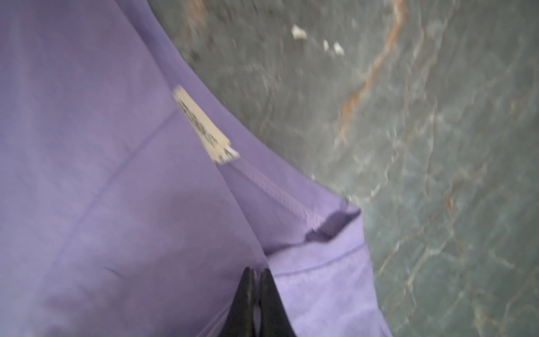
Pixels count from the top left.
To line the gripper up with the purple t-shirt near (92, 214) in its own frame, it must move 2.2 centimeters up.
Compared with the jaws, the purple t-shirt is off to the left.
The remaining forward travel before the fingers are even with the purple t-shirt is 1.8 centimeters.
